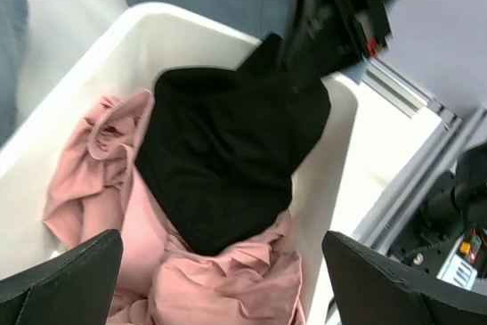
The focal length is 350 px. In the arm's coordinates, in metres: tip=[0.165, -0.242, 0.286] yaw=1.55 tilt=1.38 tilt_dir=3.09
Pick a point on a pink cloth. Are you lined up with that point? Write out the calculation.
Pink cloth: pixel (211, 318)
Spot straight below the gripper: (191, 311)
Error right in the image ~ 0.017 m
Error up in the image ~ -0.004 m
Image right, in the arm's axes = (cos(yaw), sin(yaw)) = (cos(1.55), sin(1.55)) = (0.021, 1.000)
Image up, in the arm's axes = (-sin(yaw), cos(yaw)) = (-1.000, 0.021)
Move = error right * image right + error up * image up = 0.017 * (0.021, 1.000) + (-0.004) * (-1.000, 0.021) = (0.004, 0.017) m
New position = tip + move = (0.165, -0.242) + (0.004, 0.017) = (0.169, -0.225) m
Length of the move = sqrt(0.004**2 + 0.017**2) = 0.017 m
Lined up (within 0.02 m)? 0.017 < 0.02, so yes
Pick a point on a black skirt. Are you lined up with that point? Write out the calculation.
Black skirt: pixel (228, 150)
Spot straight below the gripper: (191, 311)
Error right in the image ~ 0.024 m
Error up in the image ~ 0.149 m
Image right, in the arm's axes = (cos(yaw), sin(yaw)) = (cos(1.55), sin(1.55)) = (0.021, 1.000)
Image up, in the arm's axes = (-sin(yaw), cos(yaw)) = (-1.000, 0.021)
Move = error right * image right + error up * image up = 0.024 * (0.021, 1.000) + 0.149 * (-1.000, 0.021) = (-0.148, 0.027) m
New position = tip + move = (0.165, -0.242) + (-0.148, 0.027) = (0.017, -0.215) m
Length of the move = sqrt((-0.148)**2 + 0.027**2) = 0.150 m
Lined up (within 0.02 m)? 0.150 >= 0.02, so no
